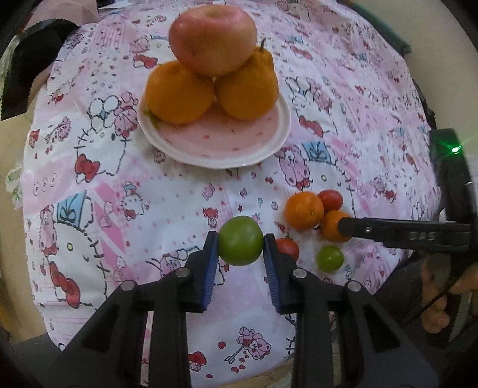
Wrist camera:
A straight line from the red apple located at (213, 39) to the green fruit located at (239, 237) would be 147 mm long.
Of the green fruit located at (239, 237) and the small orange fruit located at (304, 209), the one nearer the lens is the green fruit.
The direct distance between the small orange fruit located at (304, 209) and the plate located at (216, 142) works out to 128 mm.
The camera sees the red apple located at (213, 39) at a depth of 106 mm.
